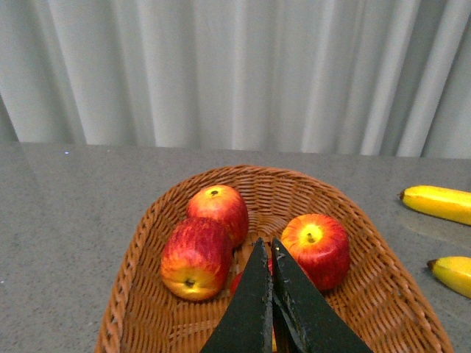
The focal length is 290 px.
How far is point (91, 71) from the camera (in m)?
0.543
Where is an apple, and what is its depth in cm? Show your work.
Pixel: (316, 246)
Edge pixels: (298, 216), (345, 277)
Size in the image = sqrt((345 - 298)**2 + (277 - 216)**2) = 77 px
Physical size ~ 6.9 cm
Depth = focal length * physical size / size in the image = 290 * 6.9 / 77 = 26.0 cm
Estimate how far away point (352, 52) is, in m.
0.514
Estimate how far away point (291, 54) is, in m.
0.527
